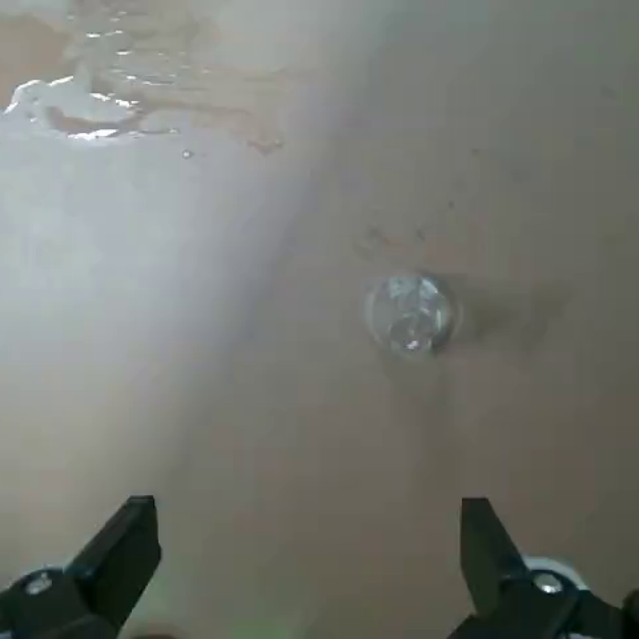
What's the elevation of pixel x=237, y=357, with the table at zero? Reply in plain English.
Its height is 0.0cm.

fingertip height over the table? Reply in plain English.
The tips are 39.8cm up.

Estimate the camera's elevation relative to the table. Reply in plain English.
The camera is at 54.1cm.

